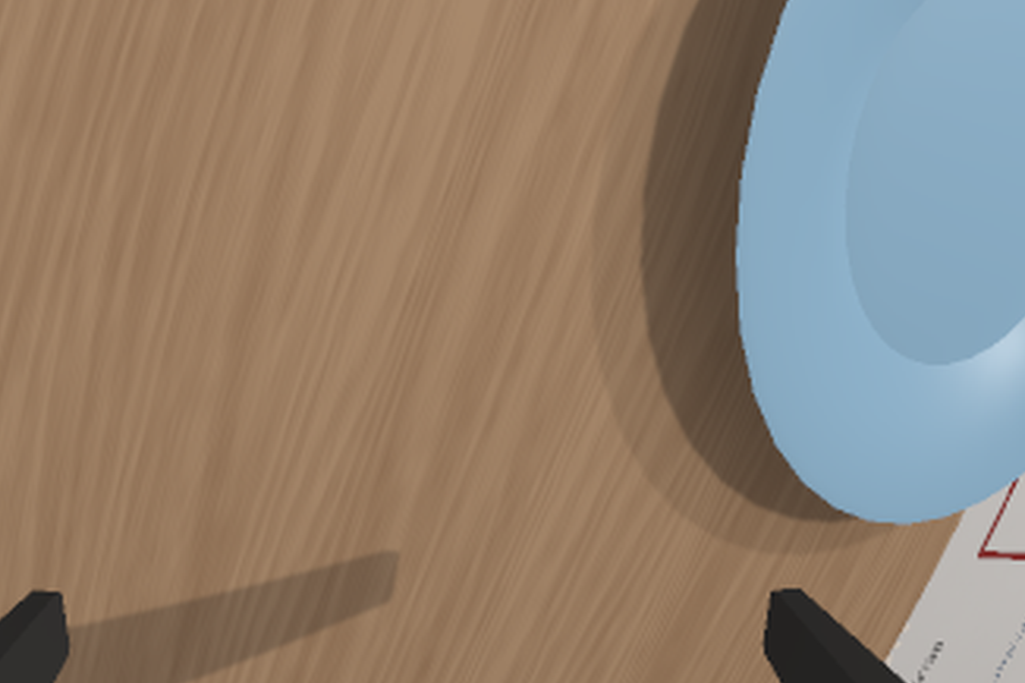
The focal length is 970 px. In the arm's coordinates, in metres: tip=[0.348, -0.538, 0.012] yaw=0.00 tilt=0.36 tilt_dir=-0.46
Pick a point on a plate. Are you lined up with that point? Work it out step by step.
Plate: pixel (960, 165)
Where the gripper would land: (339, 487)
Offset right in the picture ≈ 0.135 m
Offset up in the picture ≈ 0.051 m
Picture right, in the arm's axes = (cos(yaw), sin(yaw)) = (cos(0.00), sin(0.00)) = (1.000, 0.000)
Picture up, in the arm's axes = (-sin(yaw), cos(yaw)) = (0.000, 1.000)
Move = offset right × picture right + offset up × picture up = 0.135 × (1.000, 0.000) + 0.051 × (0.000, 1.000) = (0.135, 0.051) m
Target = tip + move = (0.348, -0.538) + (0.135, 0.051) = (0.483, -0.487) m
Distance to move = √(0.135² + 0.051²) = 0.144 m
Lined up (within 0.02 m)? 0.144 ≥ 0.02, so no
